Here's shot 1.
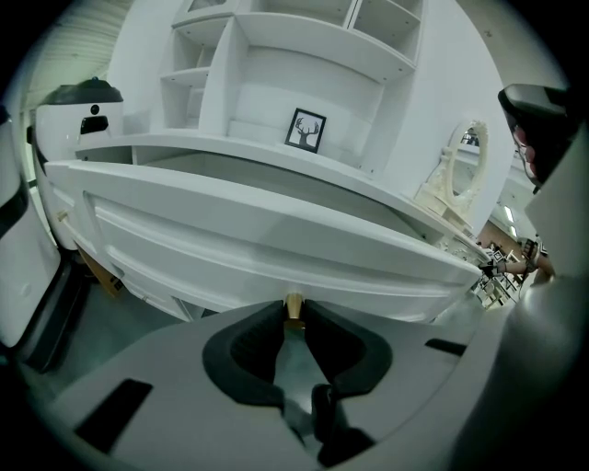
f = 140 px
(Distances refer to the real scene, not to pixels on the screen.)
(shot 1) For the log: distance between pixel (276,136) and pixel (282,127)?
0.058 m
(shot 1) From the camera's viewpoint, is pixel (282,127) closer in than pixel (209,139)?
no
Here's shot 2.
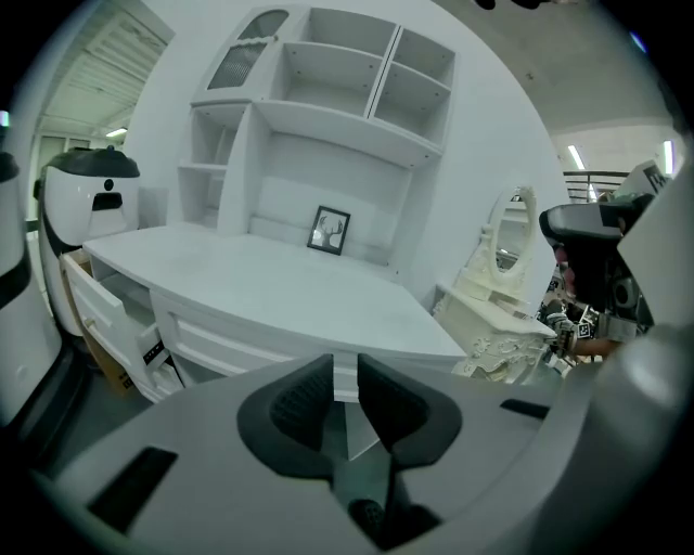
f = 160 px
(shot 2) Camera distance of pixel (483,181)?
0.752 m
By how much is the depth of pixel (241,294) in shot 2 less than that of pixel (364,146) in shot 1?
0.369 m
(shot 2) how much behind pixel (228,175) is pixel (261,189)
0.238 m
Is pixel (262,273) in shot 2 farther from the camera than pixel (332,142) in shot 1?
no
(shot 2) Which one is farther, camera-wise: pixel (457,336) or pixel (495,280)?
pixel (495,280)
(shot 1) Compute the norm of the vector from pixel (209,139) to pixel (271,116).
0.639 m
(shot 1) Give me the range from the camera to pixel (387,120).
0.454 m
